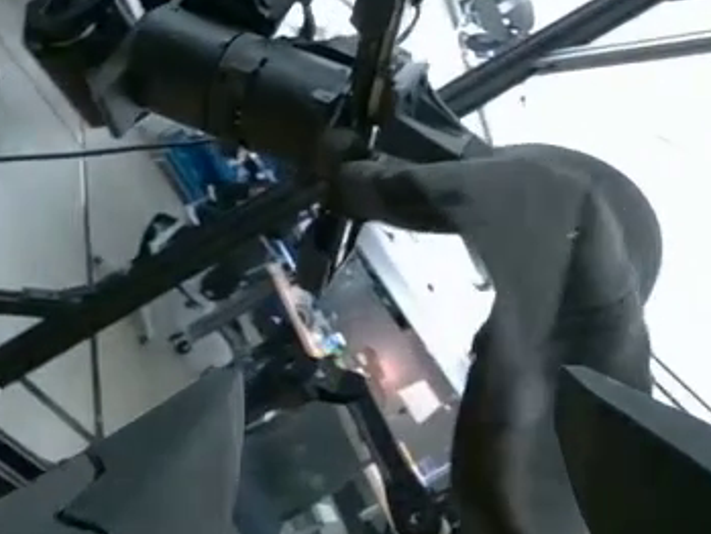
### distance from camera to the surface at (589,400)?
0.095 meters

### Depth of the surface at (695,182) from the viewer?
3.232 meters

### Compute the depth of the surface at (115,506) in camera coordinates.
0.061 meters

